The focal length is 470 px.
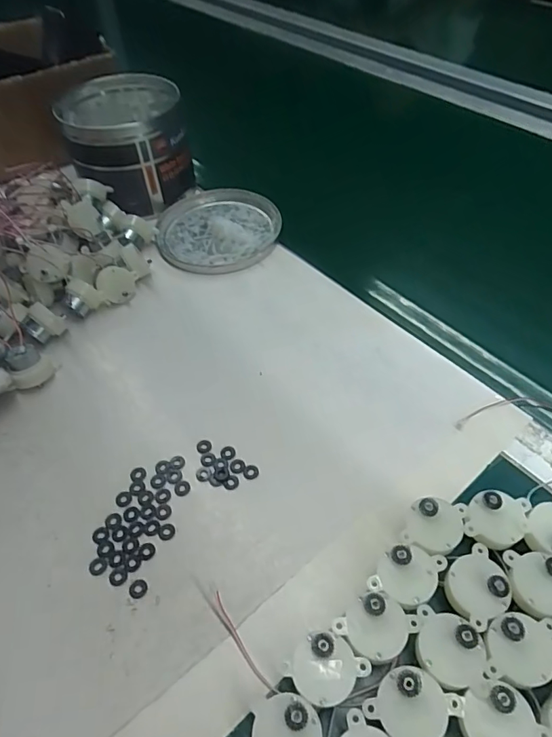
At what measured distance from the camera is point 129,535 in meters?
0.306

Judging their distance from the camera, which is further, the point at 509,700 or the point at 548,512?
the point at 548,512

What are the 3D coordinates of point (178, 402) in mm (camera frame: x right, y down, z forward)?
(-77, 27, 376)

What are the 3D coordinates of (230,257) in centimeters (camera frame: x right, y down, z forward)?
(-4.5, -11.1, 47.4)

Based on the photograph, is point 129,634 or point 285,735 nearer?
point 285,735

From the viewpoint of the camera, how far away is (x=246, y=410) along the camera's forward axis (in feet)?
1.191

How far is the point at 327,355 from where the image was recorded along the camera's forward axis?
38.9 centimetres

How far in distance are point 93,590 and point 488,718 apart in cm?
21.9

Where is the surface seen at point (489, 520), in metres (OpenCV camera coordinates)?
(0.125, 0.089, 0.277)

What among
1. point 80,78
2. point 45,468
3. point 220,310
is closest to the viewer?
point 45,468

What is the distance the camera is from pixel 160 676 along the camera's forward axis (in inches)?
10.08

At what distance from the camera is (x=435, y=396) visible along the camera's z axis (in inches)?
14.27

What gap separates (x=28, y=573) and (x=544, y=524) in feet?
1.020

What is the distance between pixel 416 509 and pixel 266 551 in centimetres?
9.6

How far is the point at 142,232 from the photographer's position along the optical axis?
0.474 meters

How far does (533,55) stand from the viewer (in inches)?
39.56

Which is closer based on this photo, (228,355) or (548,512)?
(548,512)

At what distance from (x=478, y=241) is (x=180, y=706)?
1017mm

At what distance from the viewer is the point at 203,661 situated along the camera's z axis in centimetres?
26.0

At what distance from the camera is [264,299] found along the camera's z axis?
0.434 m

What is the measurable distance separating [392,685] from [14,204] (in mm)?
452

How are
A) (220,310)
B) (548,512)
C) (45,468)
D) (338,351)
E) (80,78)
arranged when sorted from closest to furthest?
(548,512) < (45,468) < (338,351) < (220,310) < (80,78)
